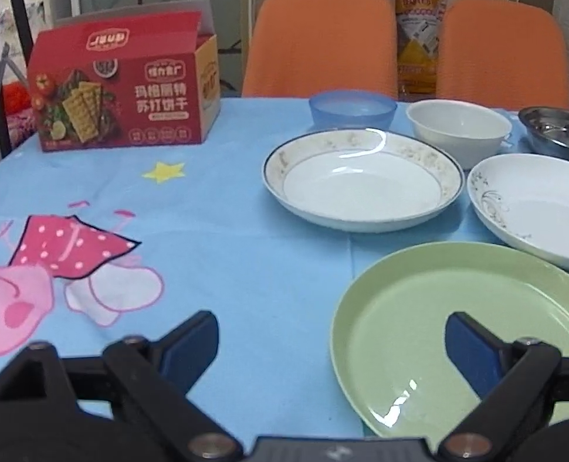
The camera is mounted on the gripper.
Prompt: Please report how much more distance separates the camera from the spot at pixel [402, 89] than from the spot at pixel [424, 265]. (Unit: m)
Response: 0.939 m

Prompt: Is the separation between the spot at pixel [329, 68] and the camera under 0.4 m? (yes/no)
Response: no

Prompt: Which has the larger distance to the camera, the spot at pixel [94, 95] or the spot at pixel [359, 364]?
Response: the spot at pixel [94, 95]

